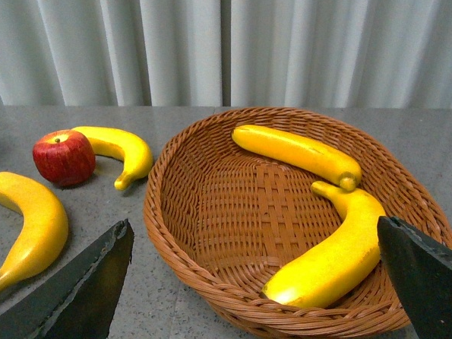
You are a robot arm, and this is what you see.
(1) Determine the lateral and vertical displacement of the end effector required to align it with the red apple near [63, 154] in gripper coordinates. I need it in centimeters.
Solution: The alignment correction needed for the red apple near [63, 154] in the gripper frame is 20.0 cm to the left and 10.7 cm down.
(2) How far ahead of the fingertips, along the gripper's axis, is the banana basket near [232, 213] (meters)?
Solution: The banana basket near [232, 213] lies ahead of the gripper tips, along the gripper axis, by 0.181 m.
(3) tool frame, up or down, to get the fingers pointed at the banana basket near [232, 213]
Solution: In the end effector's frame, pointing straight at the banana basket near [232, 213] requires the gripper to move down.
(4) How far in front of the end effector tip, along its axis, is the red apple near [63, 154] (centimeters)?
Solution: Along the gripper's pointing direction, the red apple near [63, 154] lies ahead of the fingertips by 24.3 cm.
